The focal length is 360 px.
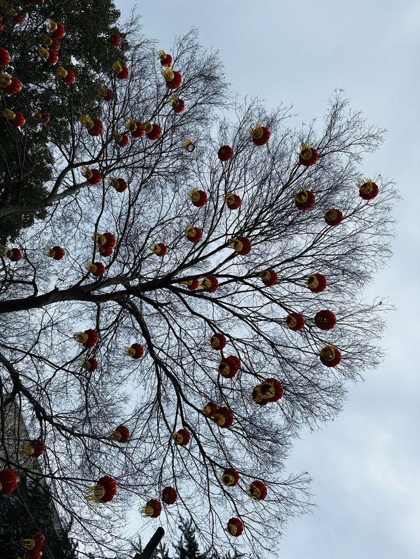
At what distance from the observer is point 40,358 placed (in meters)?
5.78

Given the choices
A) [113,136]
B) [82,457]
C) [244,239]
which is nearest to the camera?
[244,239]

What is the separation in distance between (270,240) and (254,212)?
615 mm

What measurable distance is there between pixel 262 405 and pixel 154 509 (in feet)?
7.36

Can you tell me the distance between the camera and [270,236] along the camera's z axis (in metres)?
6.66

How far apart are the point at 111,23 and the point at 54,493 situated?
1008cm

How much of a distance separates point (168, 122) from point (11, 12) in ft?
10.9

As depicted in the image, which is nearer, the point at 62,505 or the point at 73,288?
the point at 62,505

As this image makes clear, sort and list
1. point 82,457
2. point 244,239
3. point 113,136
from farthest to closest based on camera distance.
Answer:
point 113,136 > point 82,457 > point 244,239

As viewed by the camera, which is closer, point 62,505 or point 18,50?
point 62,505

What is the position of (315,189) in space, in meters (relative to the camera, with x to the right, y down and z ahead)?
(1.92, -1.64, 6.64)

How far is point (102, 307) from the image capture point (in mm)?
7645

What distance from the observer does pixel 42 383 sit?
263 inches

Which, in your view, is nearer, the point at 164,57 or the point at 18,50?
the point at 164,57

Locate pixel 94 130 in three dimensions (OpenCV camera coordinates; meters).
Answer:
(-2.05, -2.65, 6.43)

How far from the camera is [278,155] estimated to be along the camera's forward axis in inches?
269

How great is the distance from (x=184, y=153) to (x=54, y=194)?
9.88 ft

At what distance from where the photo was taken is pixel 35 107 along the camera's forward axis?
27.4ft

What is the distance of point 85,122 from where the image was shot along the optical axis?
5871 millimetres

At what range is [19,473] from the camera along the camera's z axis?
573 centimetres

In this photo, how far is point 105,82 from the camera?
8586mm

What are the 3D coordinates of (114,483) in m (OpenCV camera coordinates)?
(-1.24, 2.65, 4.70)

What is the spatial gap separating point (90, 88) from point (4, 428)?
7.46 meters
